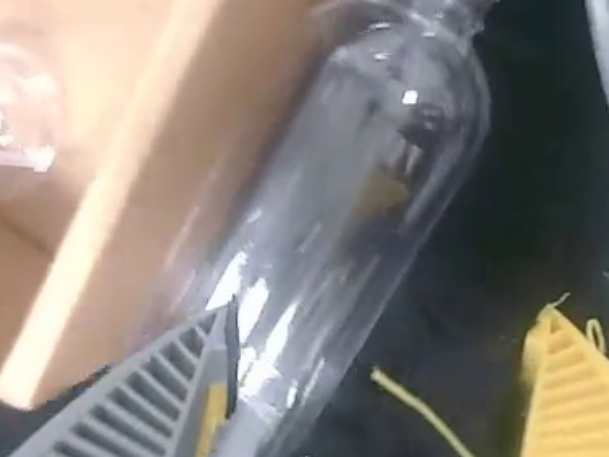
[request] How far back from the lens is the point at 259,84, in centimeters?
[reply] ~15.0 cm
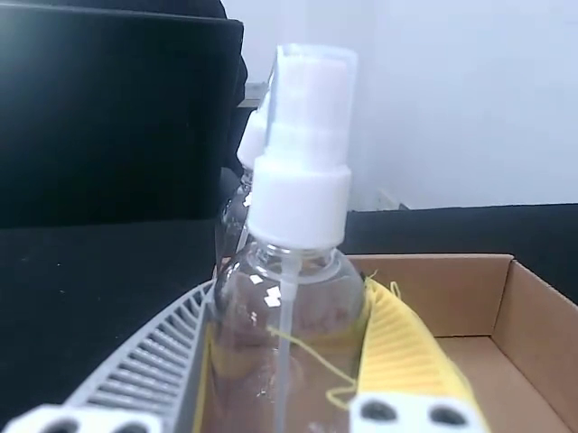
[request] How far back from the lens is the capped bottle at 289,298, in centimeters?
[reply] ~9.8 cm
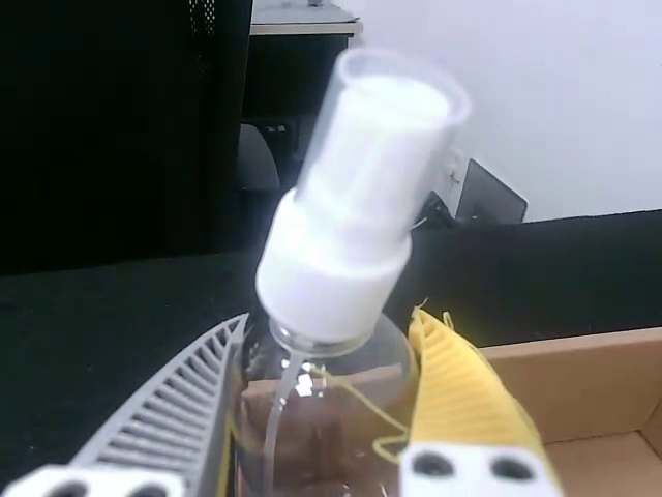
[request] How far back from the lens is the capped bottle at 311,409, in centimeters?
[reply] ~9.9 cm
